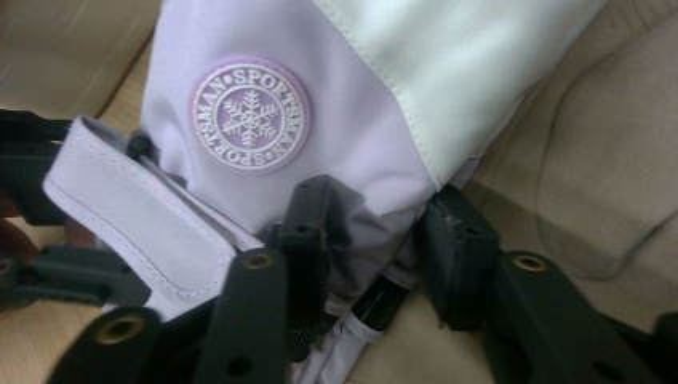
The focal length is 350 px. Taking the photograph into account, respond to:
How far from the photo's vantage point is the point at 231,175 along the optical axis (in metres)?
0.096

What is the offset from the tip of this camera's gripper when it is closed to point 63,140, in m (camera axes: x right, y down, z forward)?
(-0.131, -0.030, 0.041)

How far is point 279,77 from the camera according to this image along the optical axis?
0.086 m

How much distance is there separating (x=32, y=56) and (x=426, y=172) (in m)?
0.228

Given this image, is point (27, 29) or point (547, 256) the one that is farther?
point (27, 29)

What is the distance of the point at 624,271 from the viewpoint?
9.6 centimetres

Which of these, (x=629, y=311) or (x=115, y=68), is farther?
(x=115, y=68)

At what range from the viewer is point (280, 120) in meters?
0.089

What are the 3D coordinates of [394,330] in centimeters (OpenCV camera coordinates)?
(1.6, 4.0, 10.1)

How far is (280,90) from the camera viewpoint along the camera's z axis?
0.284ft

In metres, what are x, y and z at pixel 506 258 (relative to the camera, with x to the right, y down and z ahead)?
(0.034, 0.014, 0.071)

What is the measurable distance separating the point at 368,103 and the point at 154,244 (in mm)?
71

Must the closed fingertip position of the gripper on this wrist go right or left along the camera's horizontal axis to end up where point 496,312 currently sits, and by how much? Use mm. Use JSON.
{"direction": "right", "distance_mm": 24}

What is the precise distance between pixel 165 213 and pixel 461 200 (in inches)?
3.20

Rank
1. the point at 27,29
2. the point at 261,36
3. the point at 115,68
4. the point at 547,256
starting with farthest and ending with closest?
the point at 115,68
the point at 27,29
the point at 547,256
the point at 261,36

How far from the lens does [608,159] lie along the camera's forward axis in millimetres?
103

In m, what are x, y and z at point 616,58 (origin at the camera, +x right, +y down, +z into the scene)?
(0.086, -0.041, 0.106)

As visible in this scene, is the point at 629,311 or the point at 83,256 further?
the point at 83,256

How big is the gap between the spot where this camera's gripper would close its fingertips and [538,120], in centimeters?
6.3

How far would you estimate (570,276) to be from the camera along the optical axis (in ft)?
0.329

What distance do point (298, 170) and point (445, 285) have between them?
0.155 ft

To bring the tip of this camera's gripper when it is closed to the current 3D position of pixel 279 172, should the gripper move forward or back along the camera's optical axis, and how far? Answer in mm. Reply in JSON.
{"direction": "back", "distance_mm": 18}

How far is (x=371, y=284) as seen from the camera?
9.9cm

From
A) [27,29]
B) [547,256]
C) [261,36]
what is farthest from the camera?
[27,29]

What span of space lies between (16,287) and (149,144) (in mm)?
62

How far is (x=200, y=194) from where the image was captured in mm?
101

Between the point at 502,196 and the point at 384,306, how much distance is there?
0.053 meters
